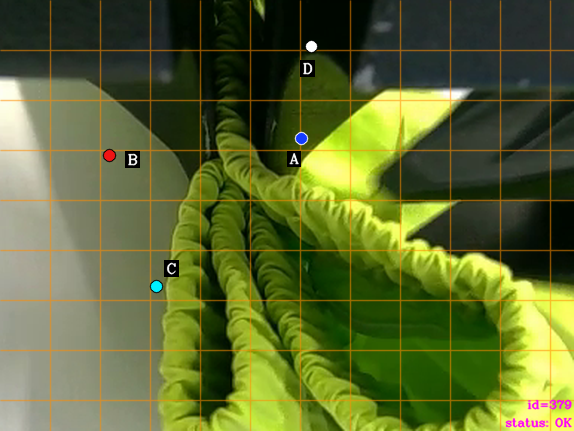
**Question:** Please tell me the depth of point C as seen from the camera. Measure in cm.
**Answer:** 15.2 centimetres from the camera.

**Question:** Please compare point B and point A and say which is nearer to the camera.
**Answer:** Going with point A.

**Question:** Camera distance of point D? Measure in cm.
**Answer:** About 4.6 centimetres.

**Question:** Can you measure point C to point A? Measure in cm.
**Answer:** 7.2 centimetres or so.

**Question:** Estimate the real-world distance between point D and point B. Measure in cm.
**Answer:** Roughly 13.0 centimetres.

